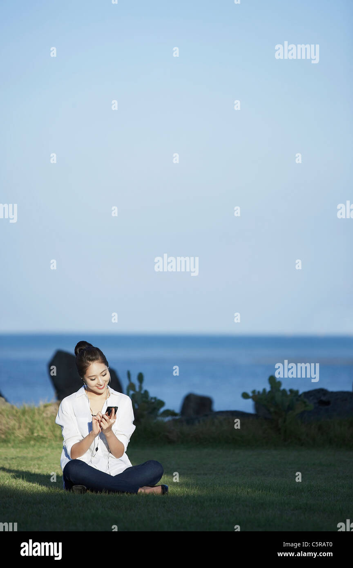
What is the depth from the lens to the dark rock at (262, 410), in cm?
1025.0
